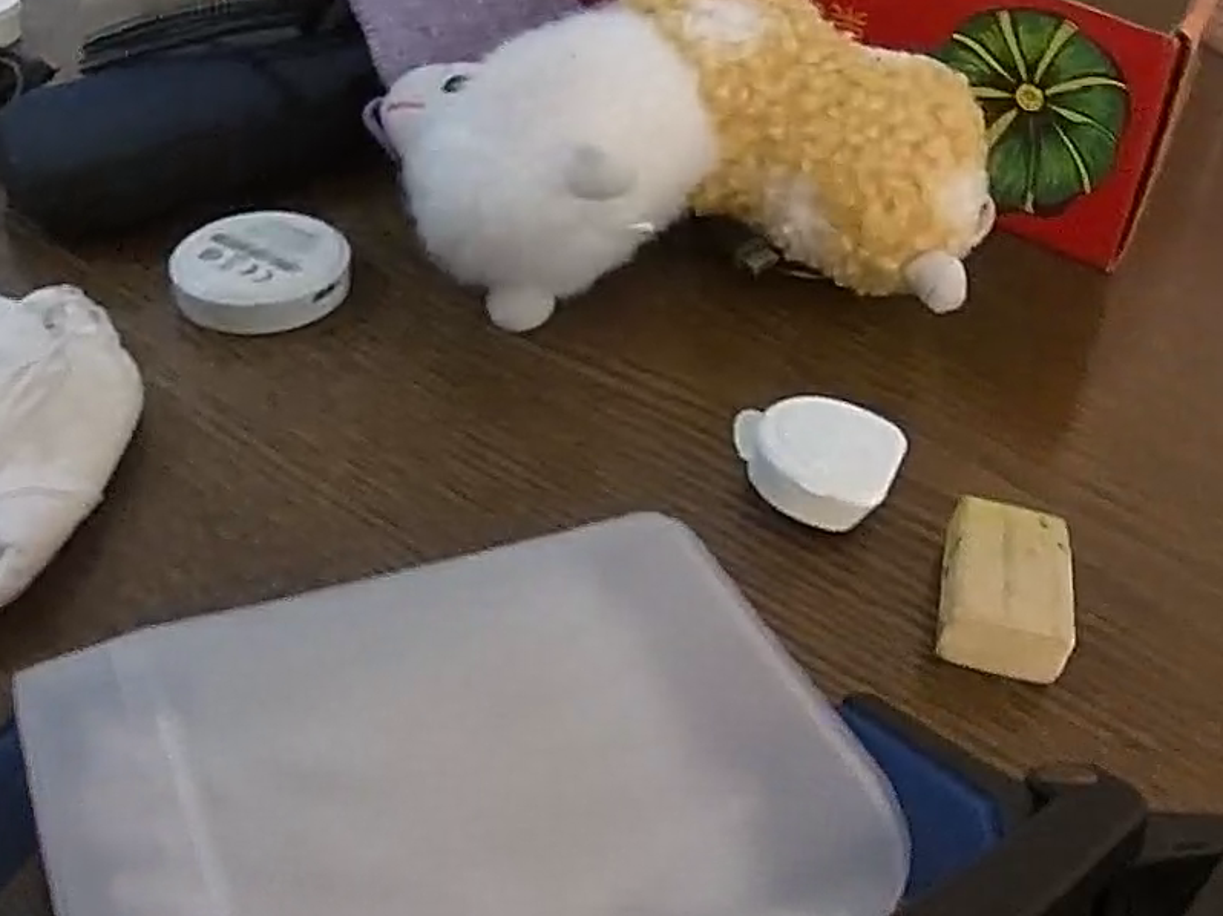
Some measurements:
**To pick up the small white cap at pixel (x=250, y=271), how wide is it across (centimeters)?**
4.1 centimeters

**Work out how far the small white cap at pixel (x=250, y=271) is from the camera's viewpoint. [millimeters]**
251 millimeters

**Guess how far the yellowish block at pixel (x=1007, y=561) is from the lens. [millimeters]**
178 millimeters

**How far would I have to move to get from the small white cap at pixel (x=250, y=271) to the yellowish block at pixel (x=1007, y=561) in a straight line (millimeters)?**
168 millimeters

